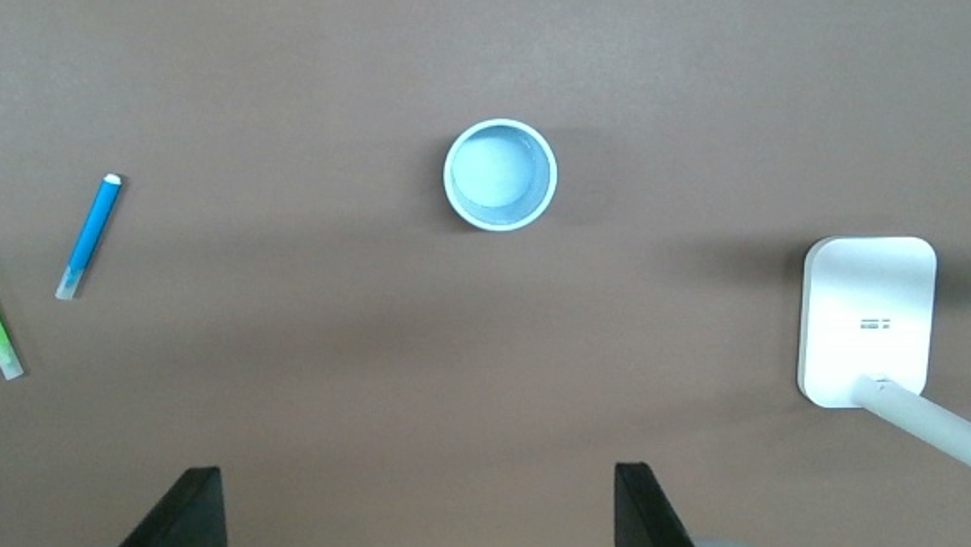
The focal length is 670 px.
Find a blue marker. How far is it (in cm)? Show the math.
Pixel: (110, 184)
Edge pixels: (63, 299), (116, 173)
Size in pixels = √((116 - 63)² + (299 - 173)²) = 137 px
Actual size ≈ 13.7 cm
Depth = focal length × actual size / size in pixels = 670 × 13.7 / 137 = 67.0 cm
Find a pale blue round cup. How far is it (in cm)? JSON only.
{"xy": [500, 164], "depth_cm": 62.0}
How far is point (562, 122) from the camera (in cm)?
62.1
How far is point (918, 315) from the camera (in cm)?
63.0
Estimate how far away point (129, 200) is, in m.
0.63
